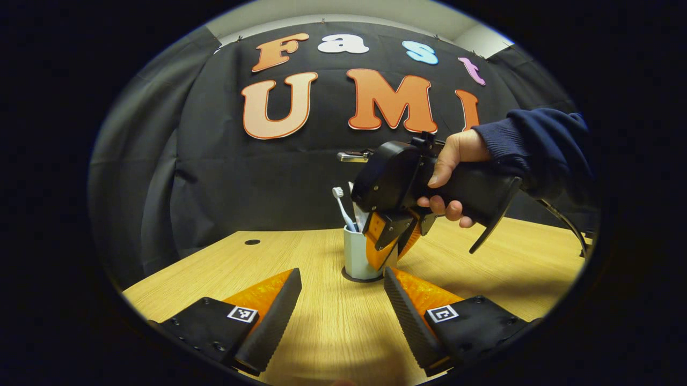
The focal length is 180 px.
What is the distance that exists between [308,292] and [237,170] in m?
0.579

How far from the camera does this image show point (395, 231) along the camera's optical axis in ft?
0.655

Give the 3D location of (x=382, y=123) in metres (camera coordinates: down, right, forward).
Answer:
(-0.324, 0.153, 0.591)

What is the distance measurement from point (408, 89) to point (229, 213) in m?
0.977

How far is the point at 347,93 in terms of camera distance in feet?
1.787

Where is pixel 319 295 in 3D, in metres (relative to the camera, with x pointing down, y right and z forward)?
(0.192, -0.040, 0.247)

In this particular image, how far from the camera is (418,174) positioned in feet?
0.597

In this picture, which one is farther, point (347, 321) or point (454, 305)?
point (347, 321)

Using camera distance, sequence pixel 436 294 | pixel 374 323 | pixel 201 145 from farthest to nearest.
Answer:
1. pixel 201 145
2. pixel 374 323
3. pixel 436 294

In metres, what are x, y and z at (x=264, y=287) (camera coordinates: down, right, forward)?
(0.081, -0.062, 0.108)

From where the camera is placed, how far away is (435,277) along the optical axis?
0.268m

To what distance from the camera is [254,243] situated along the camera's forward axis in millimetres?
520

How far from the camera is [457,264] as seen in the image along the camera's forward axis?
298mm

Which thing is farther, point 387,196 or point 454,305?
point 387,196

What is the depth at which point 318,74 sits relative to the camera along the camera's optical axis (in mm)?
511

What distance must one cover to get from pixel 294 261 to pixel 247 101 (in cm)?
69.0

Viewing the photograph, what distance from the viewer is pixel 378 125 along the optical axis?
591 mm

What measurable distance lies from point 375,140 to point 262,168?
17.57 inches

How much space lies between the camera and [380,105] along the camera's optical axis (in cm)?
56.8

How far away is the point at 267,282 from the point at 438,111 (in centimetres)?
85.0

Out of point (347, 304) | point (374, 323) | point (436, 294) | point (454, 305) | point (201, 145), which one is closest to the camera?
point (454, 305)

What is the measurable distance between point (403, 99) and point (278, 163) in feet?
1.910

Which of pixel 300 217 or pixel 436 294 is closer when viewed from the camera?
pixel 436 294
